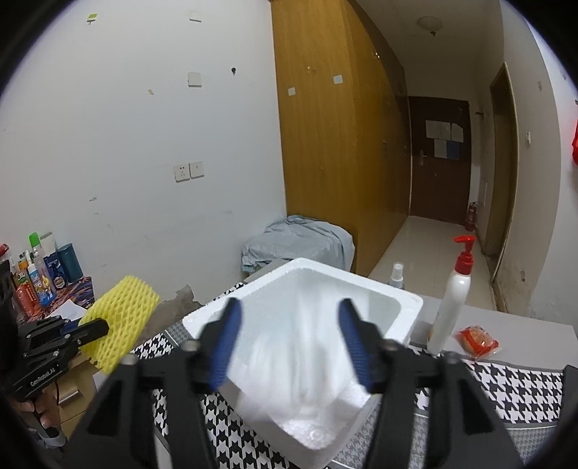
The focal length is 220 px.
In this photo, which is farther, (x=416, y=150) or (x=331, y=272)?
(x=416, y=150)

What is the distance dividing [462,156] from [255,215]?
3.294 metres

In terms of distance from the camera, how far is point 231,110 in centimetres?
110.9

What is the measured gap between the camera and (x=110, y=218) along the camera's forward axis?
0.742 meters

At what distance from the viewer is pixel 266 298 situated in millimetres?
249

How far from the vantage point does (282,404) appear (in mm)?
111

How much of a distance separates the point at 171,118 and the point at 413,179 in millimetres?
3518

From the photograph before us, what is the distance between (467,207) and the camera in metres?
2.660

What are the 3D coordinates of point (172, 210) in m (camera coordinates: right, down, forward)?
(-0.587, -0.174, 0.997)

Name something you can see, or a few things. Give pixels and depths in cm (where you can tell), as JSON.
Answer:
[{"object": "box", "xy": [408, 307], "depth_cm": 18.3}, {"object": "sleeve", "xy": [119, 318], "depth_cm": 16.2}, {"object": "small spray bottle", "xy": [396, 274], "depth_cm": 32.2}, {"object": "red packet", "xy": [476, 341]}]

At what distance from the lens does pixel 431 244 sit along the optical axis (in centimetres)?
231.3

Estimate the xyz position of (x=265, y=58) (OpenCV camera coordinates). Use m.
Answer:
(-0.173, -1.342, 1.163)

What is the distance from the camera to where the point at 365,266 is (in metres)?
1.705

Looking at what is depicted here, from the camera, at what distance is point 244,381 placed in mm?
128

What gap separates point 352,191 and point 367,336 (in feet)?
4.435

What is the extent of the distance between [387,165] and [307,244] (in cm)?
122.7

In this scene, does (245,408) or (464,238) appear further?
(464,238)

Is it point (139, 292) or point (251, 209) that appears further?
point (251, 209)
